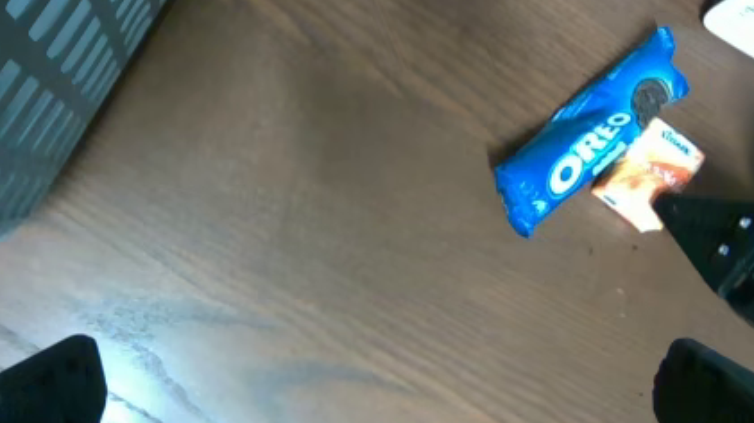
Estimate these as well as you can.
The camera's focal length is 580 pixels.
How far in the gripper's pointing direction does the blue packet lie beyond the fingertips in centimetres? Leave out the unit.
=> 31
Identify whether the blue packet is left or right of the gripper in the image.
=> right
